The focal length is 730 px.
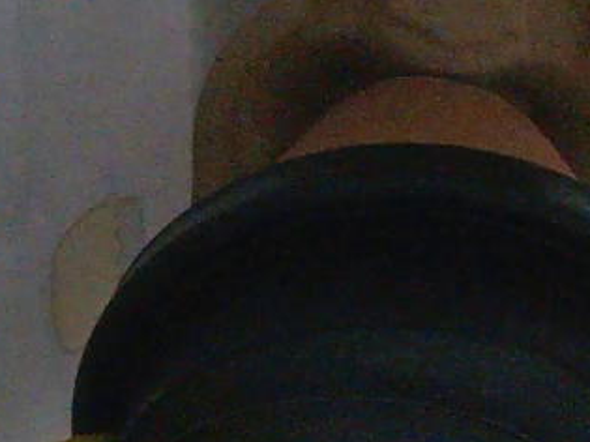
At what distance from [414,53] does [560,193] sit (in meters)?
0.09

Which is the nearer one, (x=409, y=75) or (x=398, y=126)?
(x=398, y=126)

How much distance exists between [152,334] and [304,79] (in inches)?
3.49

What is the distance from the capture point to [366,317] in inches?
2.66

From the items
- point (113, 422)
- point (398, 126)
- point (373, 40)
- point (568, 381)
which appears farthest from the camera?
point (373, 40)

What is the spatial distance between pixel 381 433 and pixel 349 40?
10.4 centimetres

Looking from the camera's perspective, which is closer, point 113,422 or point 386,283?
point 386,283

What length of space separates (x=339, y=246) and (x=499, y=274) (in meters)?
0.02

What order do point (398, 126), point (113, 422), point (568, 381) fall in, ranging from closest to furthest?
point (568, 381) → point (113, 422) → point (398, 126)

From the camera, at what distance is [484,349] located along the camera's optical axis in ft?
0.21

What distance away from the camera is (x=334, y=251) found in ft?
0.25

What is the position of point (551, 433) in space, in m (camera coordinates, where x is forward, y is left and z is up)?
(0.065, -0.024, -0.020)

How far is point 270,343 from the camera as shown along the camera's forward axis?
69 millimetres

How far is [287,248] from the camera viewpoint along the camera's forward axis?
7.9cm

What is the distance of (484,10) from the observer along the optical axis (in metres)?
0.15

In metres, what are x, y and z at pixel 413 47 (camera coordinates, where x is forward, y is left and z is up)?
(0.153, -0.025, 0.037)

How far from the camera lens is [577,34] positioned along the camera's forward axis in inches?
6.04

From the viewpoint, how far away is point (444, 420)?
67 millimetres

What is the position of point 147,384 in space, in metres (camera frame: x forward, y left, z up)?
(0.080, 0.015, -0.017)

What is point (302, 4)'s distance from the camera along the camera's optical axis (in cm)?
15.4

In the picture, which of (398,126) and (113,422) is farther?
(398,126)

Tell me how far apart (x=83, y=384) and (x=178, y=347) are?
0.02m

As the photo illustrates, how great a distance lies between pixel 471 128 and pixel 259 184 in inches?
2.21
